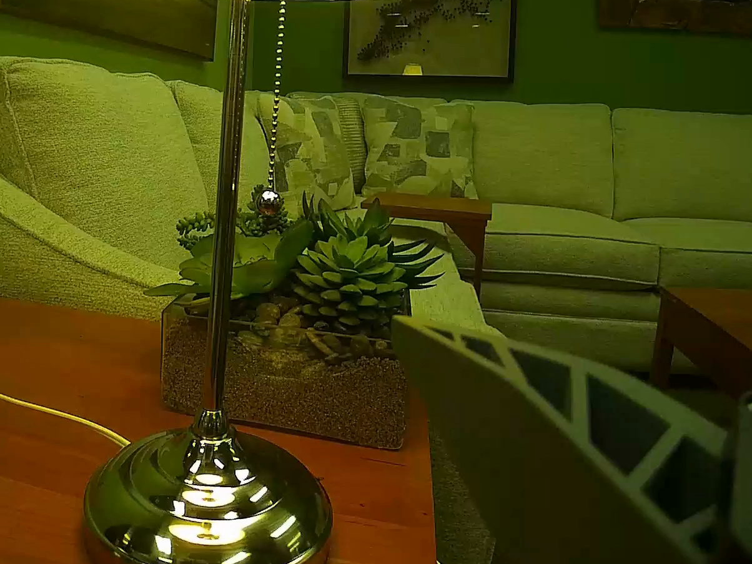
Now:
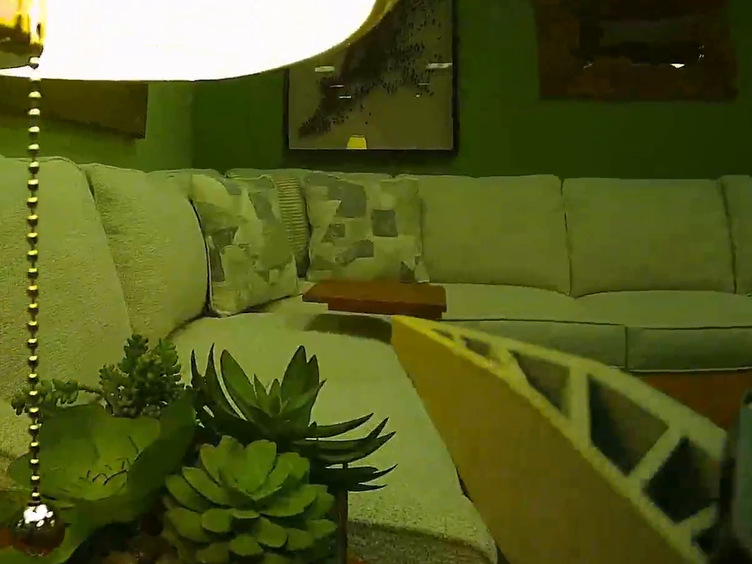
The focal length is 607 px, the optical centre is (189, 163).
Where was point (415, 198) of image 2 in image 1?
[468, 122]
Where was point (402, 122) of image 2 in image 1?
[459, 50]
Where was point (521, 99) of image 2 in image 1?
[577, 30]
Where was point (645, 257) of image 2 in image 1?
[686, 187]
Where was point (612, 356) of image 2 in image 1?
[644, 277]
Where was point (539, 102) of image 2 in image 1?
[594, 33]
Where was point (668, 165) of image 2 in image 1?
[716, 100]
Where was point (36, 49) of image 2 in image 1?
out of view
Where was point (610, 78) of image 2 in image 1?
[664, 12]
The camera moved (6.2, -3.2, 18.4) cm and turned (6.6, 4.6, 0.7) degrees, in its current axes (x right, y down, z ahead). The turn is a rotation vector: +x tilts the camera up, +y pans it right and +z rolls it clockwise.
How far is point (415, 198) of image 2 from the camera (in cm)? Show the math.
In image 1: (468, 122)
Lens distortion: small
Corrected for the turn = (468, 122) rotated by (-6.6, -4.6, -0.7) degrees = (410, 189)
Parallax in y = 189 - 198 = -9 px, too small to triangulate
Depth ~ 237.8 cm
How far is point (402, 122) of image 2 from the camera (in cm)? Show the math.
In image 1: (459, 50)
Lens distortion: small
Corrected for the turn = (459, 50) rotated by (-6.6, -4.6, -0.7) degrees = (398, 121)
Parallax in x = 398 - 402 = -4 px, too small to triangulate
Depth ~ 276.5 cm
